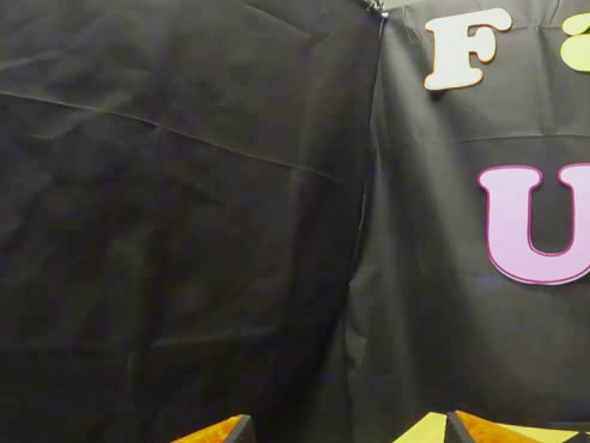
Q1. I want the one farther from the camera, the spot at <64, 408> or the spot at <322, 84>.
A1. spot at <322, 84>

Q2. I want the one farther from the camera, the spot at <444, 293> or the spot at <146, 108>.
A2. spot at <444, 293>

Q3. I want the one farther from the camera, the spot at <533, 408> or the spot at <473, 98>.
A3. spot at <473, 98>

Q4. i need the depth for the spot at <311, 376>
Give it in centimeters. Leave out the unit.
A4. 82.2

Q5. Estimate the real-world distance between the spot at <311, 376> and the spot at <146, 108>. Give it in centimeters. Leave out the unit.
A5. 72.3

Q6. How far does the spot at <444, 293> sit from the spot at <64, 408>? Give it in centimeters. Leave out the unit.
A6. 81.7

